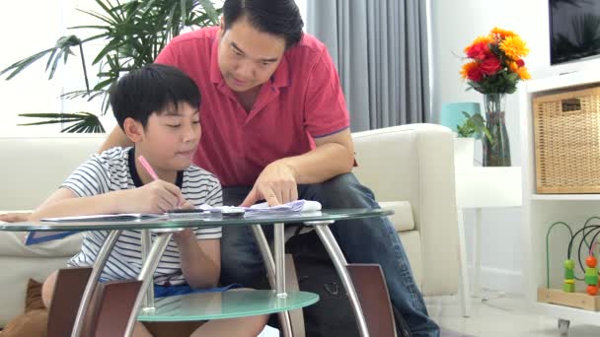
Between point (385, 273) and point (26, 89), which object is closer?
point (385, 273)

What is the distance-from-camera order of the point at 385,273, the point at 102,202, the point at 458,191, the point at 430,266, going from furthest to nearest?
the point at 458,191, the point at 430,266, the point at 385,273, the point at 102,202

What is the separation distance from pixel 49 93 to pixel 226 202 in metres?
2.32

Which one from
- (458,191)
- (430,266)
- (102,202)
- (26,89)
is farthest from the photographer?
(26,89)

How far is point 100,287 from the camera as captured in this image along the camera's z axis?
3.08 feet

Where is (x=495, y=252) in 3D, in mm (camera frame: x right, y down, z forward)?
(940, 405, 3441)

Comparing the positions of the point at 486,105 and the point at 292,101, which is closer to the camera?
the point at 292,101

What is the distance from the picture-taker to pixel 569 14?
271 centimetres

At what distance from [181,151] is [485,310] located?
1.88m

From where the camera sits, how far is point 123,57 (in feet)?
8.84

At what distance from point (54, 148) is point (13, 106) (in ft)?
4.40

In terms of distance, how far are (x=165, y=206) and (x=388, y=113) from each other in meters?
2.82

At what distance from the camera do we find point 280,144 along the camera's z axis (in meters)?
1.65

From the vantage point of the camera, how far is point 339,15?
367 cm

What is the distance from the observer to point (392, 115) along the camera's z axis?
12.5 ft

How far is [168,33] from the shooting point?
8.14 ft

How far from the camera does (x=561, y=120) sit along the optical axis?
2365mm

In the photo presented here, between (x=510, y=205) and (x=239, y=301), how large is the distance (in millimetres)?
2039

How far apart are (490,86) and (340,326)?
5.64 ft

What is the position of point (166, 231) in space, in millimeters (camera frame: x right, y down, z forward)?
(-163, 76, 874)

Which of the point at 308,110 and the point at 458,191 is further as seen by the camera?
the point at 458,191

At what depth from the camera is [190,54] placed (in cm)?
163

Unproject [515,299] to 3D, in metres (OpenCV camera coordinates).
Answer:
(0.95, 0.58, 3.16)
